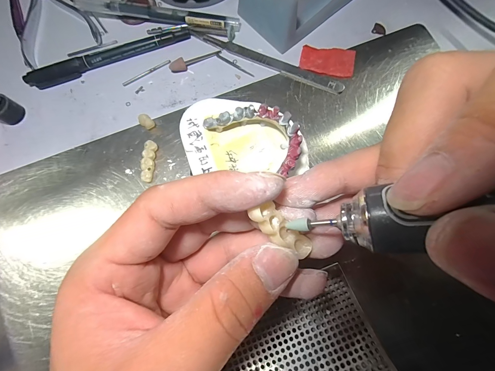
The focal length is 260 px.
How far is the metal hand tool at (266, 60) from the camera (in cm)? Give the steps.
Edge pixels: (193, 36), (344, 89)
Physical size parallel to the image plane ≈ 13.2 cm
Size in the image = sqrt((344 - 193)^2 + (89 - 36)^2) = 160 px
Depth = focal length * physical size / size in the image = 260 * 13.2 / 160 = 21.4 cm
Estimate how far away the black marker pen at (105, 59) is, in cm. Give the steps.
Edge pixels: (27, 83), (188, 30)
Physical size parallel to the image plane ≈ 14.3 cm
Size in the image = sqrt((188 - 27)^2 + (83 - 30)^2) = 169 px
Depth = focal length * physical size / size in the image = 260 * 14.3 / 169 = 22.0 cm
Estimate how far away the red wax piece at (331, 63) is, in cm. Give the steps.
Edge pixels: (299, 58), (354, 64)
Physical size parallel to the image plane ≈ 4.5 cm
Size in the image = sqrt((354 - 299)^2 + (64 - 58)^2) = 55 px
Depth = focal length * physical size / size in the image = 260 * 4.5 / 55 = 21.3 cm
